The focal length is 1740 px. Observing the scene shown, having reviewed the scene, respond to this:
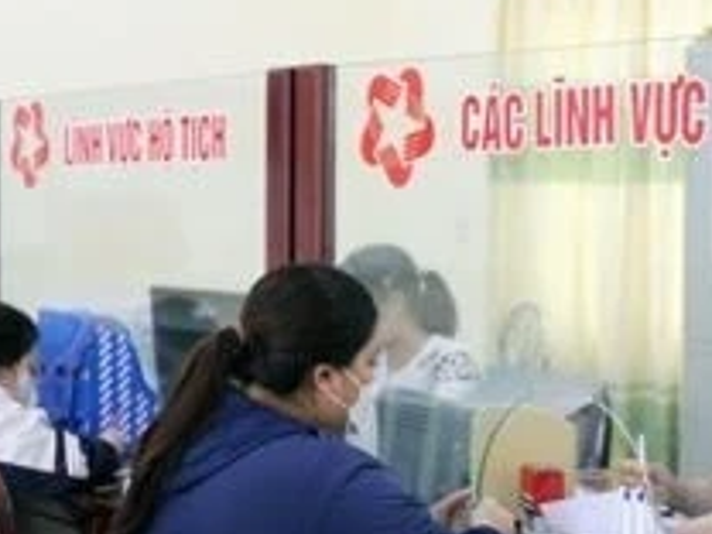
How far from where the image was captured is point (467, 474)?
2476 mm

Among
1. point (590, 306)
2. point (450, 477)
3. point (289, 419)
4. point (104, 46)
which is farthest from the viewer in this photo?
point (104, 46)

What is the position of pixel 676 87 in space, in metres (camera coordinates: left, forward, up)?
(-0.39, 2.09, 0.22)

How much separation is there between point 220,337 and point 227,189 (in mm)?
902

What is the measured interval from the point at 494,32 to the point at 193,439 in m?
3.45

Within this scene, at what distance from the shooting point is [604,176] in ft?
7.99

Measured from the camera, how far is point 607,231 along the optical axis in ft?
8.49

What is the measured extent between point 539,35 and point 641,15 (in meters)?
0.44

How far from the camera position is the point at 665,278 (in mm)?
2663

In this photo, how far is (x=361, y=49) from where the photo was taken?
5.75 meters

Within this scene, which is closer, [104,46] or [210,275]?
[210,275]

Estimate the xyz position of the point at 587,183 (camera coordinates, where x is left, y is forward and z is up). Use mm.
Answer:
(-326, 2447, 118)

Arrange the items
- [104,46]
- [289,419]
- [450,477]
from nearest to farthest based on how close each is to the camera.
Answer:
[289,419] < [450,477] < [104,46]

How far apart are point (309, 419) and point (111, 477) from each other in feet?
2.71

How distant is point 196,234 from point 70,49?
90.8 inches

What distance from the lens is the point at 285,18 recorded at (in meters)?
5.59

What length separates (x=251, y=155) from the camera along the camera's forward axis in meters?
2.79

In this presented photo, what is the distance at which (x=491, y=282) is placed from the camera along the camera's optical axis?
116 inches

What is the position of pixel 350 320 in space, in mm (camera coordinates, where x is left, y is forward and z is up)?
(6, 2016, -61)

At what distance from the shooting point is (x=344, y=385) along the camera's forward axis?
205 cm

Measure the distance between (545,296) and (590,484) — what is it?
736 millimetres

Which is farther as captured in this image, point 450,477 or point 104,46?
point 104,46

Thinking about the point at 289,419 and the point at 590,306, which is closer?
the point at 289,419
